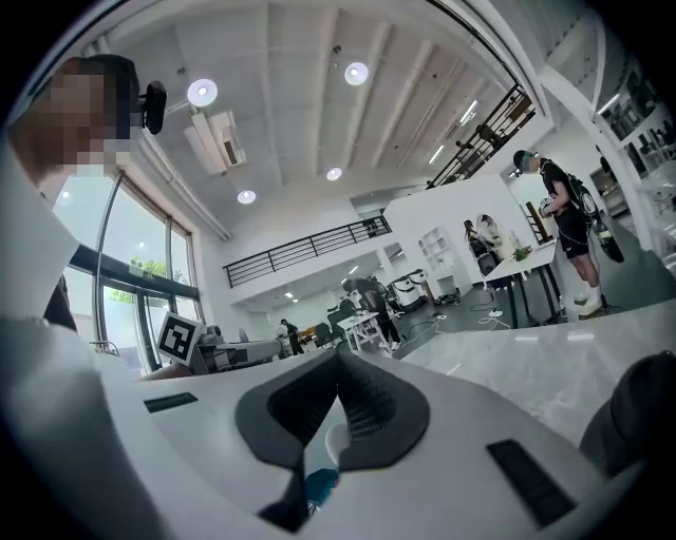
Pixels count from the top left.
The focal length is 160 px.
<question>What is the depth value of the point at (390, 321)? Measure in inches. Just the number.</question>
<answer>101.5</answer>
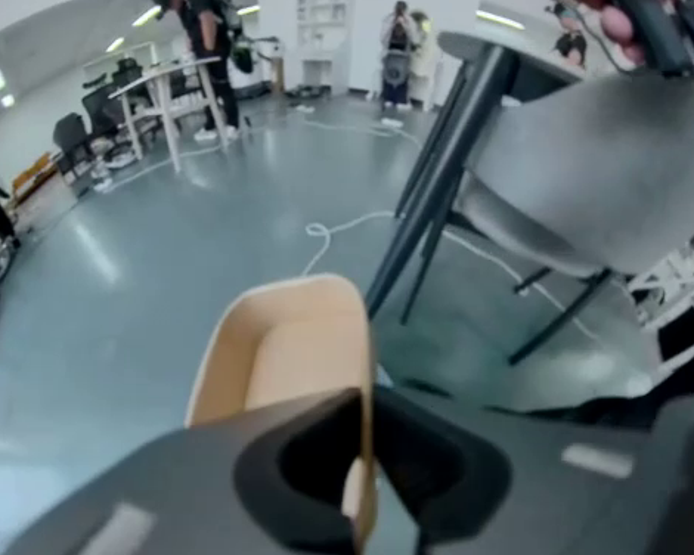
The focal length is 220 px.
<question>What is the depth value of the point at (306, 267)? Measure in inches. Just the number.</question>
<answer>33.2</answer>
